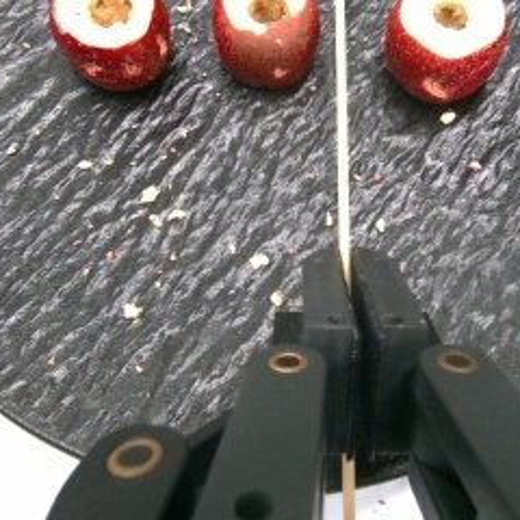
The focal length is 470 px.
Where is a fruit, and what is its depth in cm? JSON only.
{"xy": [267, 37], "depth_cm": 11.9}
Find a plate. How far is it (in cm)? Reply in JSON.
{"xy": [55, 217], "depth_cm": 12.1}
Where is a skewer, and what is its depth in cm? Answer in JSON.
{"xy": [341, 131], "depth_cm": 13.1}
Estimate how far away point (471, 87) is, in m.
0.123
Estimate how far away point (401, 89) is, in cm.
13.4
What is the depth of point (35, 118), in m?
0.128
